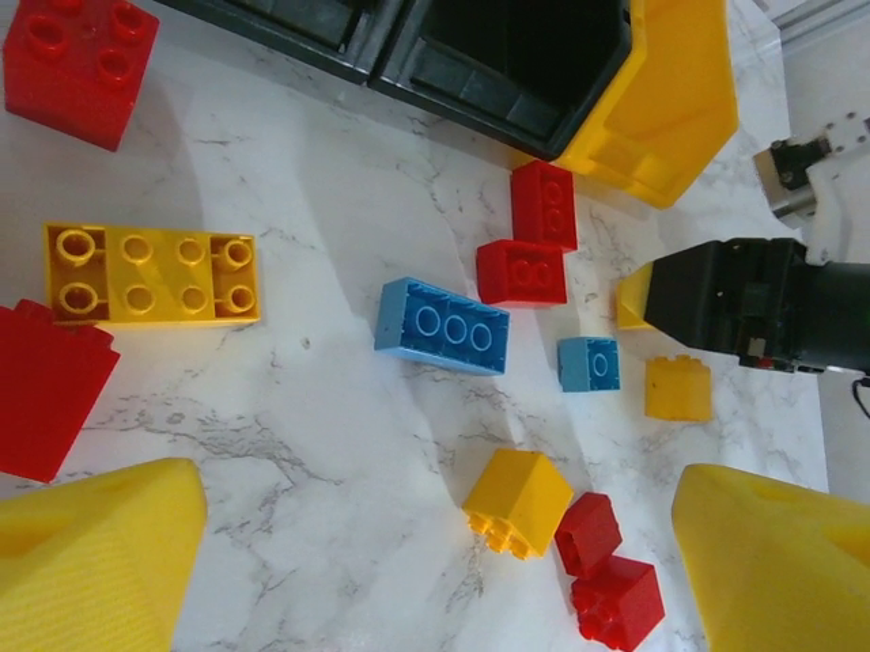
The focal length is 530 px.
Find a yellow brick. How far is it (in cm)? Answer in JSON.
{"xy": [110, 275], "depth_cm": 16.3}
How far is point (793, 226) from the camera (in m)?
0.302
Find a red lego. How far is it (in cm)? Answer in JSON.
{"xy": [56, 370], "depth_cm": 14.3}
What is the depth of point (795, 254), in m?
0.259
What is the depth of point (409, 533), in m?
0.242
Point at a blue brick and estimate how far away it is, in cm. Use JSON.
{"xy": [430, 325], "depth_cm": 23.9}
